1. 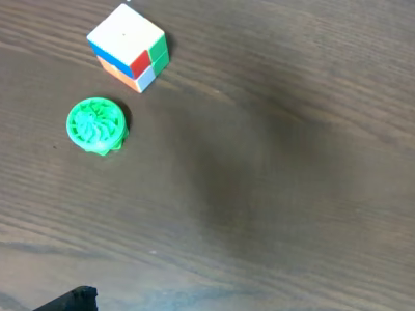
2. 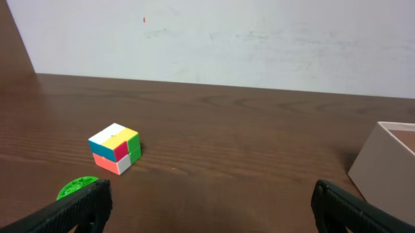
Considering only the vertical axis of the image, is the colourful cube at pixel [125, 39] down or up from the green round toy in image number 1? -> up
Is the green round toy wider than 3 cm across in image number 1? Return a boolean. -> true
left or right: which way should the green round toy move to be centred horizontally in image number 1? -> right
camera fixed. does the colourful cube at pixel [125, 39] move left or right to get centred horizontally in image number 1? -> right
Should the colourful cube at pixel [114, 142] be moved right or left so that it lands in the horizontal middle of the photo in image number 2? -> right
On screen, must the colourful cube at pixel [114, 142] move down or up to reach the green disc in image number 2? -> down
